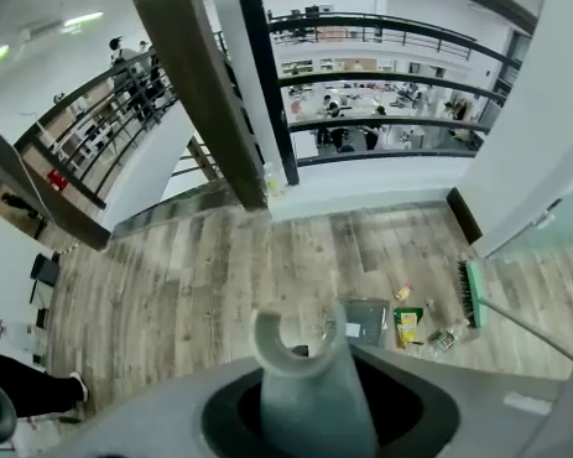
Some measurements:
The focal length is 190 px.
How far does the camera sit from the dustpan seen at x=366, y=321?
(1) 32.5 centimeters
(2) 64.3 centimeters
2
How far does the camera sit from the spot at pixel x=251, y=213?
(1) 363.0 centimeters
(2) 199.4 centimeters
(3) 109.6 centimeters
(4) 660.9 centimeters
3
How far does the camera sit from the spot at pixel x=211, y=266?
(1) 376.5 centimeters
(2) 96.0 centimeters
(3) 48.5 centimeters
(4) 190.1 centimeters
2
